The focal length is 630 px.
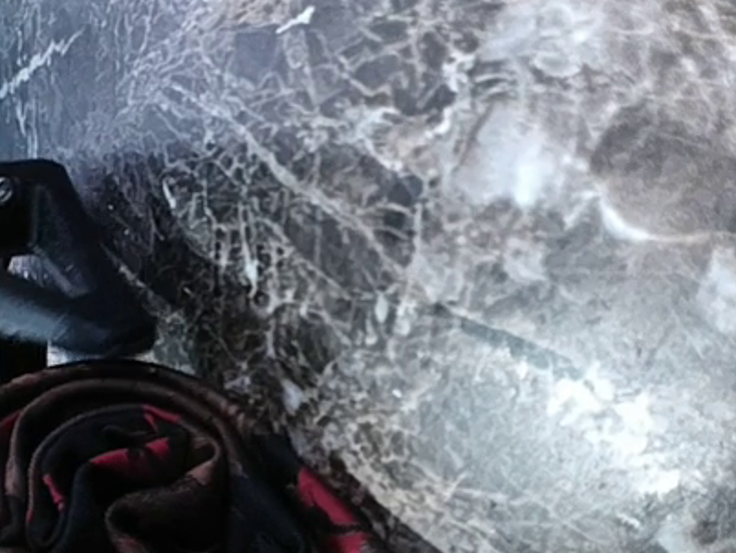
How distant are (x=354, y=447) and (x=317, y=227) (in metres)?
0.03

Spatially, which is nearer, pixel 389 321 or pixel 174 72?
pixel 389 321

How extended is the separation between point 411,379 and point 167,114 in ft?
0.24

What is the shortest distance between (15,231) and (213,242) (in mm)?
67

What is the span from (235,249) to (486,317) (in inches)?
1.98

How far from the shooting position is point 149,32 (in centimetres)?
11.6

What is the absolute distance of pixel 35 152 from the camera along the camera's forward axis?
19.9cm

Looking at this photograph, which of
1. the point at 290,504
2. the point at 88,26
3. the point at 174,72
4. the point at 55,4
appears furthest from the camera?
the point at 55,4

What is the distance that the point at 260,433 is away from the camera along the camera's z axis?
9.7 centimetres

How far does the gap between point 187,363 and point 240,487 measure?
0.124 ft

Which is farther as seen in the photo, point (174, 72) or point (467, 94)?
point (174, 72)

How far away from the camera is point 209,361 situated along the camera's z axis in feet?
0.37

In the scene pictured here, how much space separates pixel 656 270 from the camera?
5.0 centimetres

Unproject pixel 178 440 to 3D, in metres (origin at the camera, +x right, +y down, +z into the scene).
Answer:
(-0.030, 0.027, 0.096)

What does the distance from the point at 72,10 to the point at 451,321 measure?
5.86 inches

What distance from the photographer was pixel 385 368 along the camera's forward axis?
0.254 feet

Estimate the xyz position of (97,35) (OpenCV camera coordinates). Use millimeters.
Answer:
(-65, -62, 139)

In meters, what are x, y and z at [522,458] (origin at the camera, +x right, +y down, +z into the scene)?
(0.017, 0.019, 0.063)

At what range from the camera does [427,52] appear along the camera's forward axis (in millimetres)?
66

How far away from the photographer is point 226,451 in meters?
0.10

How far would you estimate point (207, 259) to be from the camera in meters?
0.11

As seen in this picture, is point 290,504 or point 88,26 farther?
point 88,26

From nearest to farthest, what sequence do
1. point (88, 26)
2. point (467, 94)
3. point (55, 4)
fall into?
1. point (467, 94)
2. point (88, 26)
3. point (55, 4)
